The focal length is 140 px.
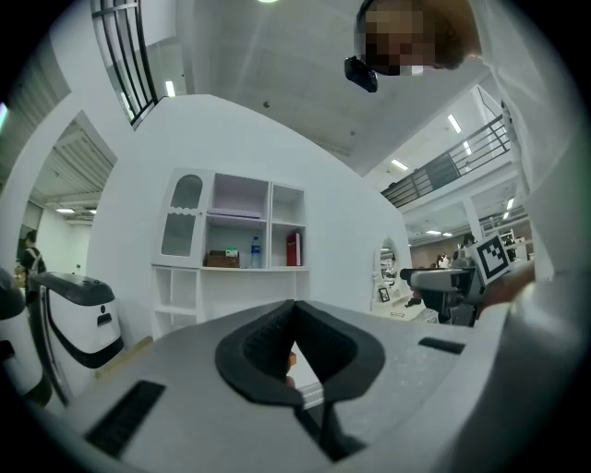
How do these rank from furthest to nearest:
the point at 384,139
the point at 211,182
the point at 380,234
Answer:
the point at 384,139 → the point at 380,234 → the point at 211,182

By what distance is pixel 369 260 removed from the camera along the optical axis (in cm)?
146.5

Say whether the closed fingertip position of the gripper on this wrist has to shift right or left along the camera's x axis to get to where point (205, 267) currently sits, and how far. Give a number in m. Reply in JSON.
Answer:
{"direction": "left", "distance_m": 0.517}

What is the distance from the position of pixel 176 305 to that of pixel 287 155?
1.732 metres

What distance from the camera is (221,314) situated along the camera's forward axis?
0.897 metres

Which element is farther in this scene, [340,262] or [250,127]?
[250,127]

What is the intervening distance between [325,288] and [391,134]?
5.351 meters

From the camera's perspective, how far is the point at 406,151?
11.686ft

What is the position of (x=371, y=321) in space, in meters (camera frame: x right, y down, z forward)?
(0.045, 0.052, 0.068)

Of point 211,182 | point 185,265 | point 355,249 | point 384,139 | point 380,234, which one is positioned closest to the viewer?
point 185,265

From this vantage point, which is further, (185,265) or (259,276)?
(259,276)

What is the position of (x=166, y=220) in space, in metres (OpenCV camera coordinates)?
(-0.770, -0.081, 0.659)

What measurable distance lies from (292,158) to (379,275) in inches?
66.14

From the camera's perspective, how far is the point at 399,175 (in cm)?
419.0

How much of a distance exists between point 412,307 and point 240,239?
1847 mm

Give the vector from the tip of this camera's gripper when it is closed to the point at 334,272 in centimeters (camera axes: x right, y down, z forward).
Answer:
(36.5, 31.4, 113.8)

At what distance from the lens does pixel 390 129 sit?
3393 millimetres

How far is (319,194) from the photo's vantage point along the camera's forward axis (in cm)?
145.9

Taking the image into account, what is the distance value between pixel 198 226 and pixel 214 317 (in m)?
0.692

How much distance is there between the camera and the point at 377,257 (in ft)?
4.860

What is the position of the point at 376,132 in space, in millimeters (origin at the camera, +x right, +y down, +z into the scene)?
(2702, -3372, 3623)

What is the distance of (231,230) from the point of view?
104.2 centimetres

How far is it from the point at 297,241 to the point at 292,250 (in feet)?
0.325

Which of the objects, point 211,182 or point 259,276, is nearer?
point 211,182

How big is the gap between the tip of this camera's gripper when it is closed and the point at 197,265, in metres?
0.800

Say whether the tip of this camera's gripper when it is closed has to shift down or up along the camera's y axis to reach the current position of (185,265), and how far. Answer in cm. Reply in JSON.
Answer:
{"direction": "down", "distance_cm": 12.4}

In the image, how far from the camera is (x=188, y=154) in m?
1.087
